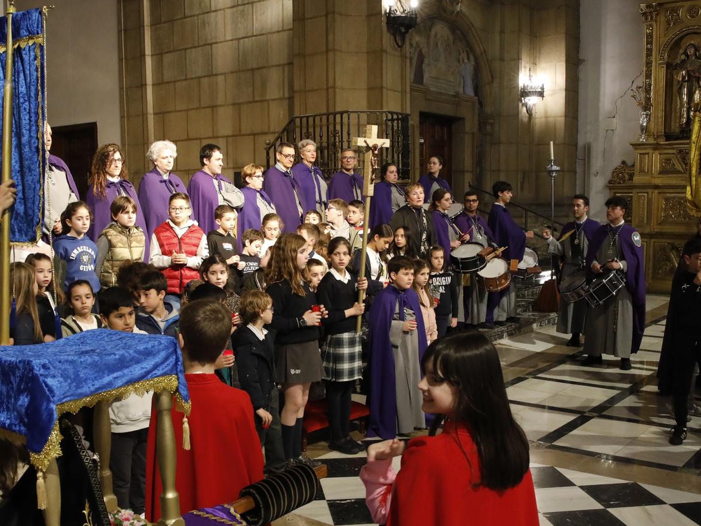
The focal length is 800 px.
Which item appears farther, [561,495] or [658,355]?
[658,355]

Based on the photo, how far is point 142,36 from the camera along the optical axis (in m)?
14.7

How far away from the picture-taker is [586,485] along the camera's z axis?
5.34 m

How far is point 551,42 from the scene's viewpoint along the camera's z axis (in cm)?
1644

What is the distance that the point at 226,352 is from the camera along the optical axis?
14.6ft

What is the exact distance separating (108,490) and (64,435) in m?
0.31

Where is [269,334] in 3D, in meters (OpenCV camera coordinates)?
(-0.52, 0.47, 5.16)

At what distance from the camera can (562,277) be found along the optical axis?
9.58 metres

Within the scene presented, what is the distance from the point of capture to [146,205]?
7.38m

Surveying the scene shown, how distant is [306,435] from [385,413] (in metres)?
0.69

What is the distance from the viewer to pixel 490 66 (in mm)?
16025

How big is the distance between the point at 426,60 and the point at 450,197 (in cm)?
505

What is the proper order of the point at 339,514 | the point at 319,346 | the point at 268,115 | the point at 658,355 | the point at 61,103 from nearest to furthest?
1. the point at 339,514
2. the point at 319,346
3. the point at 658,355
4. the point at 268,115
5. the point at 61,103

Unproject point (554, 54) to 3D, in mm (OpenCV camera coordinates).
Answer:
(4053, -4130, 16392)

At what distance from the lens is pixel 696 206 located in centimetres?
651

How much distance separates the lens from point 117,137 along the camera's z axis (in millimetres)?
14986

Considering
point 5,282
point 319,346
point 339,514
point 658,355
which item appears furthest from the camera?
point 658,355

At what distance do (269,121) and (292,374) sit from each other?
8.52 meters

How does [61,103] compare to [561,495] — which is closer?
[561,495]

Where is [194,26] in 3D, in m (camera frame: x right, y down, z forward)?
(-2.71, -4.09, 14.25)

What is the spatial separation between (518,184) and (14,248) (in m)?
13.1

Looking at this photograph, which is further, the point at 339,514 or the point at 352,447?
the point at 352,447

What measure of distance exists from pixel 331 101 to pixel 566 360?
5.44 meters
